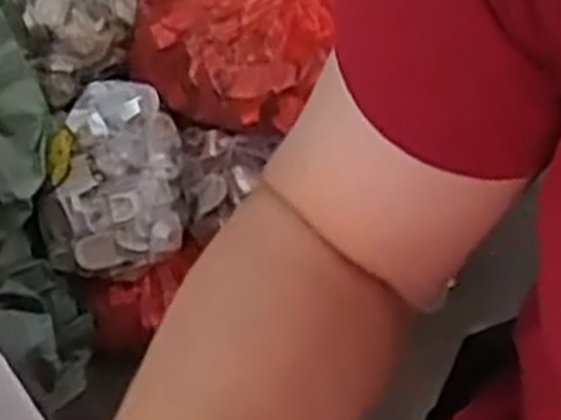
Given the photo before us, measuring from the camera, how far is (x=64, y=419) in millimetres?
1189

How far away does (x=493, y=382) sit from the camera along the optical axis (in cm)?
45.3

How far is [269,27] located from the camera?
3.979 ft

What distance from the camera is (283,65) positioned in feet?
3.774

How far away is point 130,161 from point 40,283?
17.9 centimetres

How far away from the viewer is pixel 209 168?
123.3 cm

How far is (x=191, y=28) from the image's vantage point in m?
1.211

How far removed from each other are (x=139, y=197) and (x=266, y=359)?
880 mm

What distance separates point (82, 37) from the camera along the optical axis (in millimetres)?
1235

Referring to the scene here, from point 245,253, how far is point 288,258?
1.5cm

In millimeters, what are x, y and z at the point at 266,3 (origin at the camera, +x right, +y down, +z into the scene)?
(-18, -256, 1220)

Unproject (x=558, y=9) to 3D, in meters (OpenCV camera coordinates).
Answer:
(0.068, -0.049, 0.245)

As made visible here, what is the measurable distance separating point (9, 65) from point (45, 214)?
186 mm

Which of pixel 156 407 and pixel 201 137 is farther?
pixel 201 137

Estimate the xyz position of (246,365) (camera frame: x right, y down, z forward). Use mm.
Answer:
(-11, 49, 316)

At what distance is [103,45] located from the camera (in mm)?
1252

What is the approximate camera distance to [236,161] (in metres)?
1.214

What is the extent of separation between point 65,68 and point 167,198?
21.3cm

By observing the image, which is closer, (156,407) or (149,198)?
(156,407)

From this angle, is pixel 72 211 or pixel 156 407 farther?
pixel 72 211

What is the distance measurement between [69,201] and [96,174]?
0.045 m
